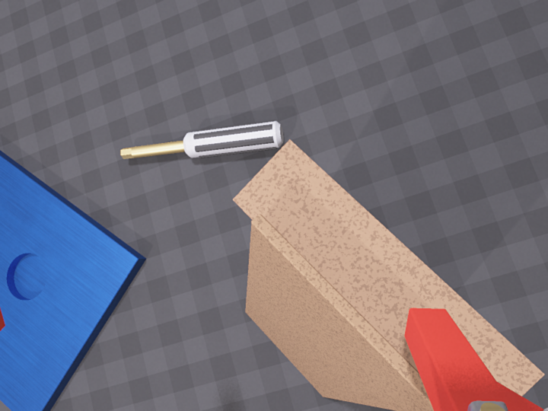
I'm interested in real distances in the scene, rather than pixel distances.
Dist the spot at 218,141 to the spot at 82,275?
6.1 inches
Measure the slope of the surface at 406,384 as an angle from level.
67°
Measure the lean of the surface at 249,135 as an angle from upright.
81°
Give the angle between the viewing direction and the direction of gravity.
14°
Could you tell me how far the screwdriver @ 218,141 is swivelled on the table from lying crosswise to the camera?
4°
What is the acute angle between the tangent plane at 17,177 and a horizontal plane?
0°
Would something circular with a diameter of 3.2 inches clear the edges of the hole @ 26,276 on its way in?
no
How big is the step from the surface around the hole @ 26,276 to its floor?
0.3 inches
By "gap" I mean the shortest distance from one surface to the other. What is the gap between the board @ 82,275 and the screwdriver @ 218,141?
2.3 inches
